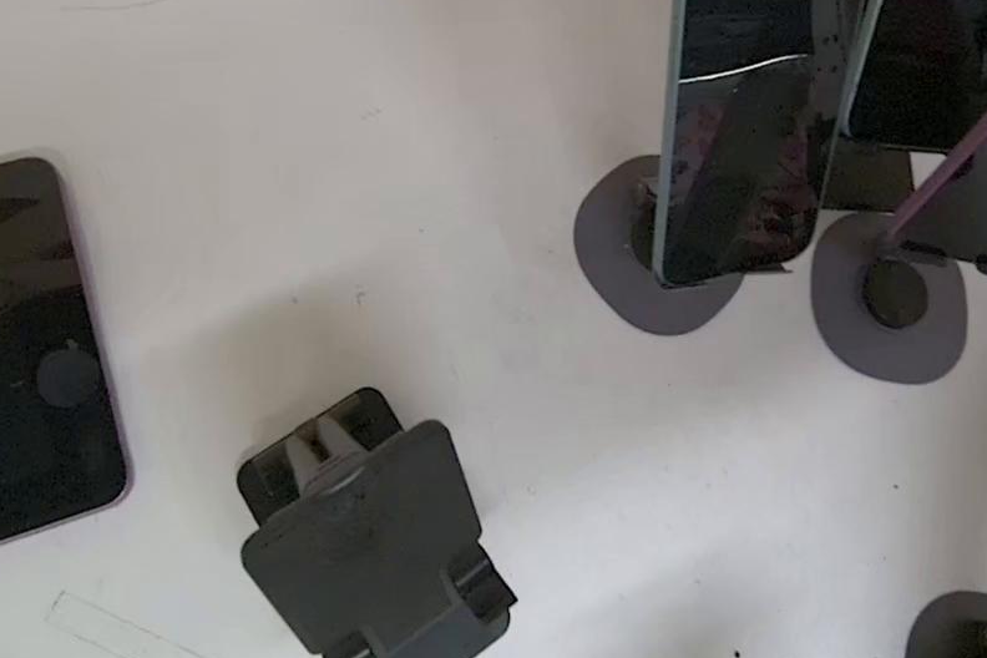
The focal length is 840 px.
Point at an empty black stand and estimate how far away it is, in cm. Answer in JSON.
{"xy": [371, 551], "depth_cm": 26.1}
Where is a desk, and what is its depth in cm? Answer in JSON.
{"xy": [208, 102], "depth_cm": 39.2}
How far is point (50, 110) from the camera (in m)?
0.380
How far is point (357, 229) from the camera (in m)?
0.387
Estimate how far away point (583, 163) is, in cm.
41.2
